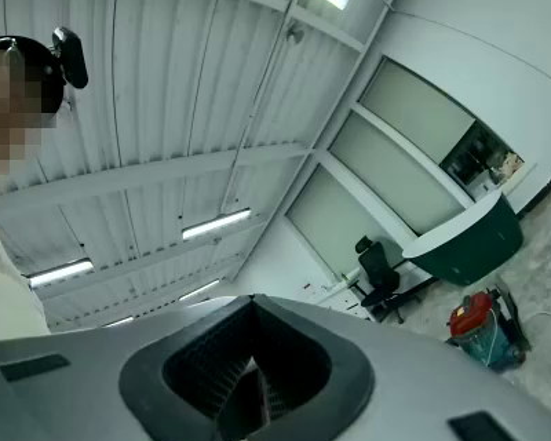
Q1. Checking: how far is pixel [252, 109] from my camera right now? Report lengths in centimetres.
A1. 187.9

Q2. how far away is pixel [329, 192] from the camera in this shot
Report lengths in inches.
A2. 144.2

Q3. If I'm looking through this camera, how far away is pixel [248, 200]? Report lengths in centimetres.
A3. 375.0

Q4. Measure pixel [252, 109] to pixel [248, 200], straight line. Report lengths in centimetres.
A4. 203.0

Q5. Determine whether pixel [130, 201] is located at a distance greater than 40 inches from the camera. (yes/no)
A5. Yes.

